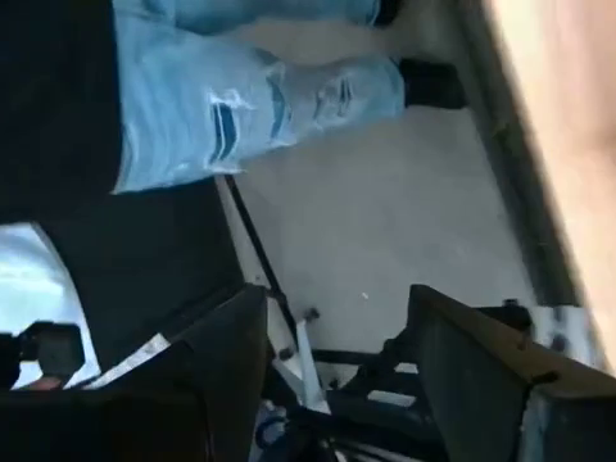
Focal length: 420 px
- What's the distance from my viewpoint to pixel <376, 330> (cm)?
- 131.2 cm
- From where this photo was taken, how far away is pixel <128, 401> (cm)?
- 3.9 cm
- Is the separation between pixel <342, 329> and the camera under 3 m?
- Yes
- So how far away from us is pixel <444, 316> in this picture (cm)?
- 8.5 cm
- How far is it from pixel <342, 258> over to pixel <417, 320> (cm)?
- 119.7 cm
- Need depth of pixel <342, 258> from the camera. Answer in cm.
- 129.2 cm
